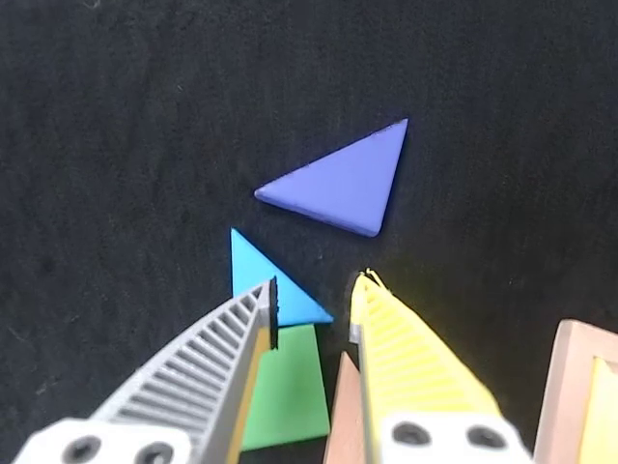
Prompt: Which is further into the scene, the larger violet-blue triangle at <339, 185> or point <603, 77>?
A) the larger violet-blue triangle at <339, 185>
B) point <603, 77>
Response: B

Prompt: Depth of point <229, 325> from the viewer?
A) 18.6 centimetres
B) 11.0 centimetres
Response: B

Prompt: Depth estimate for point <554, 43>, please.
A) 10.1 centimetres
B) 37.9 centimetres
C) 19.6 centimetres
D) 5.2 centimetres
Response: C

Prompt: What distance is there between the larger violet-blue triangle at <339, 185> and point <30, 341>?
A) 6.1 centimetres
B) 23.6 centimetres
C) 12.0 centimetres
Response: C

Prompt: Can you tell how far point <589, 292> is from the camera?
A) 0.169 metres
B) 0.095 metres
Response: A

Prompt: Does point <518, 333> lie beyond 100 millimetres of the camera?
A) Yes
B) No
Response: A

